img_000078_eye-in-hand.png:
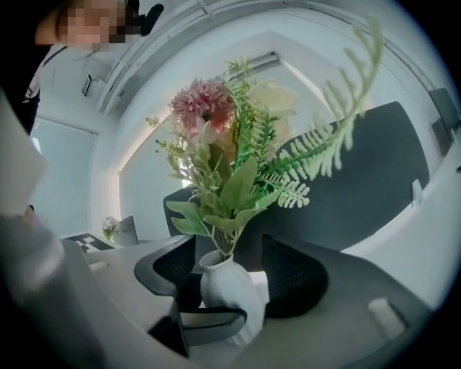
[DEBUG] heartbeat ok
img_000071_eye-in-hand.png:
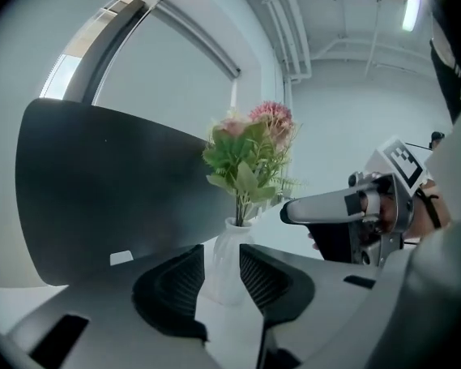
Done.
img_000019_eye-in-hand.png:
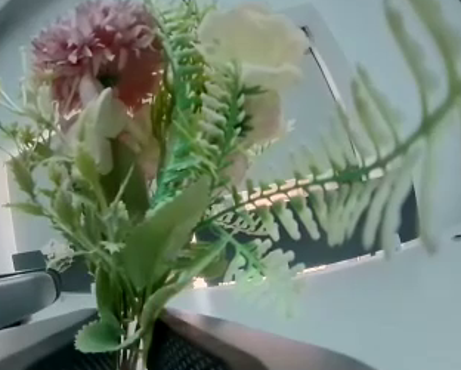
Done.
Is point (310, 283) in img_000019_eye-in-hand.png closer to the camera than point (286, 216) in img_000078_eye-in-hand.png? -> No.
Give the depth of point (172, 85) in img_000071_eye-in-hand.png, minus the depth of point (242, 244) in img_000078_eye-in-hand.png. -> 17.9 centimeters.
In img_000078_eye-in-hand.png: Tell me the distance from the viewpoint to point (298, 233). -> 16.3 centimeters.
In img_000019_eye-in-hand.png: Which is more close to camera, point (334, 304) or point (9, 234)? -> Point (334, 304).
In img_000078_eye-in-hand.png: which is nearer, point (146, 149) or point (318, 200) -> Point (318, 200).
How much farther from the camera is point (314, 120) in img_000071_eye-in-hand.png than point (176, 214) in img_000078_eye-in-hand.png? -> 128.1 centimeters.
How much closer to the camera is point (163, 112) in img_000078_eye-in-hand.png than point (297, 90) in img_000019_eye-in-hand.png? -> 36.8 centimeters.
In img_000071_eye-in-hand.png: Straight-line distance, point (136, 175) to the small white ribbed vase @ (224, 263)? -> 16.0 centimeters.
